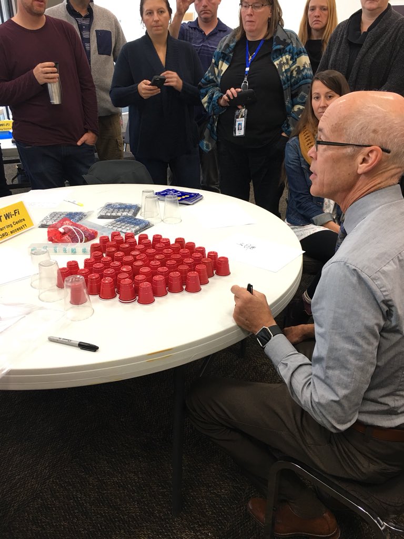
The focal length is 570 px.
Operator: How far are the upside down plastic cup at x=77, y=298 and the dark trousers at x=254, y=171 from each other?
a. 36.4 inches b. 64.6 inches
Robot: b.
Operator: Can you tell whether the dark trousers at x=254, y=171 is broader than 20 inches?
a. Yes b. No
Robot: b.
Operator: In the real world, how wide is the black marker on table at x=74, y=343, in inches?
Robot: 0.4 inches
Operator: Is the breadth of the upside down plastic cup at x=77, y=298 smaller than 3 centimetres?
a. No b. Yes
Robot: a.
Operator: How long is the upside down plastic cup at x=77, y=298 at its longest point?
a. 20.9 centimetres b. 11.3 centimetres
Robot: b.
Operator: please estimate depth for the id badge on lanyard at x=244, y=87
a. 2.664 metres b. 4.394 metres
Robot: a.
